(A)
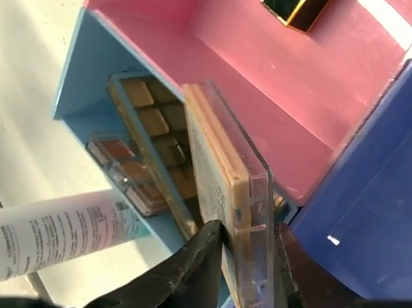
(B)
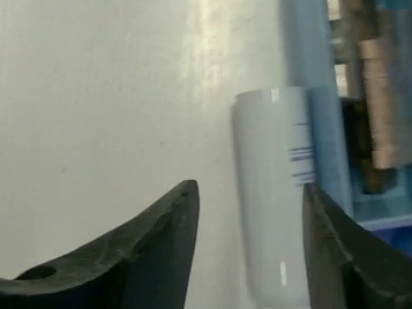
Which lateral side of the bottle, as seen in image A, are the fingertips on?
right
